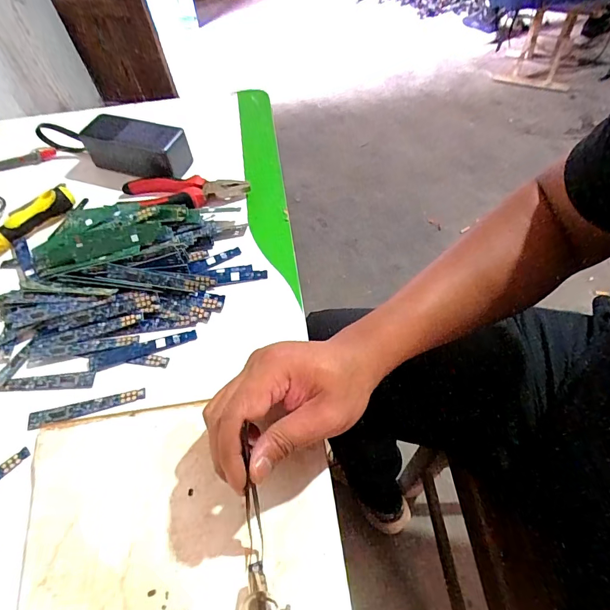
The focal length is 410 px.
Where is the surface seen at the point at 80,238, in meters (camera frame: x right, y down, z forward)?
(-0.234, -0.069, 0.427)

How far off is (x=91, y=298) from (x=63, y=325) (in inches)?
1.48

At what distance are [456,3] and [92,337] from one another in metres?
2.556

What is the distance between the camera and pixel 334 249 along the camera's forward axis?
1.339m

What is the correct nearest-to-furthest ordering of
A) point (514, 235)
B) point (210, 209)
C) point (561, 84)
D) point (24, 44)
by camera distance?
point (514, 235), point (210, 209), point (24, 44), point (561, 84)

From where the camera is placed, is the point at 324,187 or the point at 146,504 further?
the point at 324,187

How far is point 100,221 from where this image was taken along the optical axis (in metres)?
0.438

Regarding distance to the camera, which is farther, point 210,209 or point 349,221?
point 349,221

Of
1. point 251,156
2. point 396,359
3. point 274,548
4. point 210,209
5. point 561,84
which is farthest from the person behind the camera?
point 561,84

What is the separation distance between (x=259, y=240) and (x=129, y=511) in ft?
2.726

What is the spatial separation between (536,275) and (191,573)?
0.361 meters

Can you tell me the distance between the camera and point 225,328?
0.401 meters

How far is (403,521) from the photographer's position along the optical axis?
2.744ft

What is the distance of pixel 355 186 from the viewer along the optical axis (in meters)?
1.580

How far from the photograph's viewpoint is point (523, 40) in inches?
69.25

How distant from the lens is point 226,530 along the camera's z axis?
29.3 cm

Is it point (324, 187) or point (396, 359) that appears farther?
point (324, 187)

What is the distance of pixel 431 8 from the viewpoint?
2.128 metres

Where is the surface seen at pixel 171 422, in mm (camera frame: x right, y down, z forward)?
(-111, 97, 341)

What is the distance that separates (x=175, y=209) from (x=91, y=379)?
0.196 metres

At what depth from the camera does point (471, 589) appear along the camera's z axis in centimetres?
82.6

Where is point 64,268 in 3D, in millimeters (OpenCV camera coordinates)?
(-247, -37, 421)

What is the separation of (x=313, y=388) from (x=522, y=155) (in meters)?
1.705
